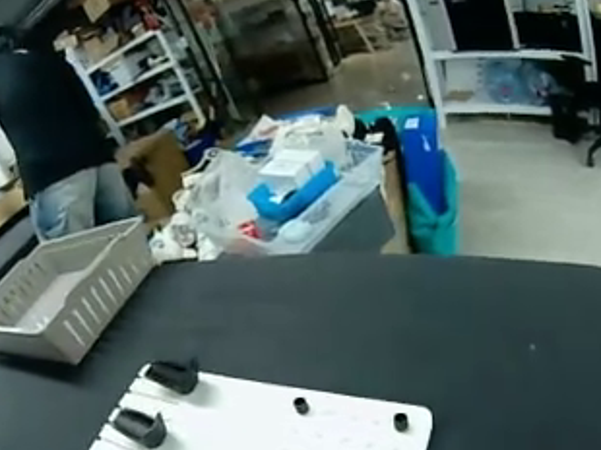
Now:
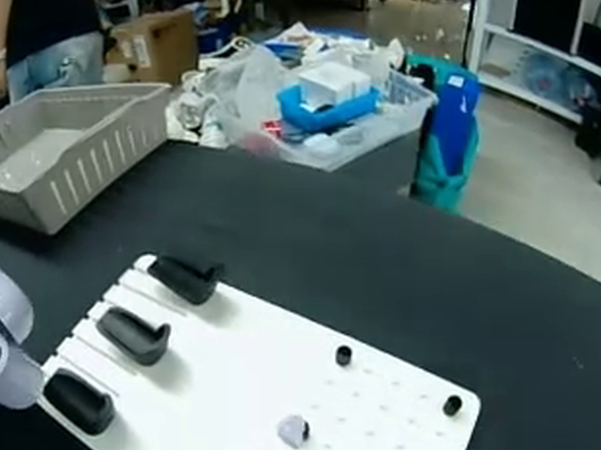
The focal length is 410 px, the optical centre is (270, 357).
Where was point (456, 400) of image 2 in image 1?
[402, 416]
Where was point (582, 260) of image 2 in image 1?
[593, 248]
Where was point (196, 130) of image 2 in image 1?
[193, 246]
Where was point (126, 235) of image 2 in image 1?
[131, 352]
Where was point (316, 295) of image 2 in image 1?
[282, 363]
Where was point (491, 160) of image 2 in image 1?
[481, 184]
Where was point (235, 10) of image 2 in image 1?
[211, 118]
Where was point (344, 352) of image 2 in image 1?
[300, 402]
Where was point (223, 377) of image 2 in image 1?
[211, 445]
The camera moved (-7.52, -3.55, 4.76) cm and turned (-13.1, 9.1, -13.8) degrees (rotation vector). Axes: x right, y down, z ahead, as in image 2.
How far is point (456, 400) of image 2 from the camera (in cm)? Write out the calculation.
Same point in image 1: (402, 416)
Lens distortion: too large to triangulate
Estimated depth ~ 24.3 cm
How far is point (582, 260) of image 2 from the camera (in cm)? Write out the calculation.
Same point in image 1: (593, 248)
Lens distortion: too large to triangulate
Estimated depth ~ 133.4 cm
